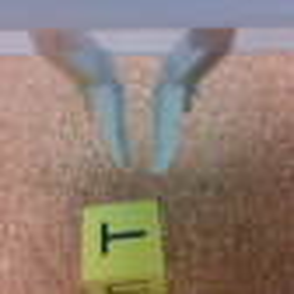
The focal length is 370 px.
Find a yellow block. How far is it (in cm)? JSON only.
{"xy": [124, 250], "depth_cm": 15.9}
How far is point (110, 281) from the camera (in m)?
0.156
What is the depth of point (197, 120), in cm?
24.1
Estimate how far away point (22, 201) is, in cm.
21.6
